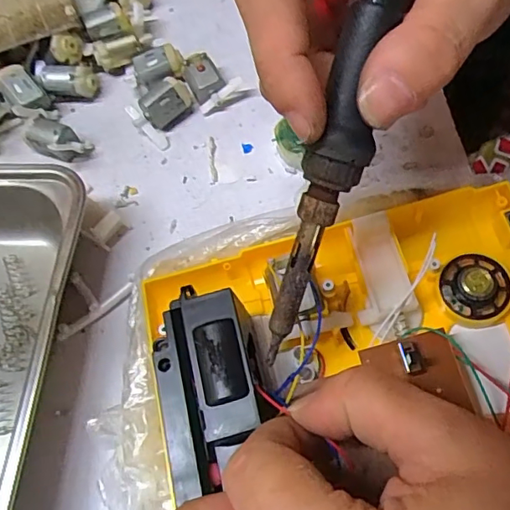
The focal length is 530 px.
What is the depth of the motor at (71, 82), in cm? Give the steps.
Edge pixels: (35, 77), (100, 84)
Physical size ~ 3.8 cm
Size in pixels = sqrt((100 - 35)**2 + (84 - 77)**2) = 65 px
Depth = focal length * physical size / size in pixels = 530 * 3.8 / 65 = 31.0 cm
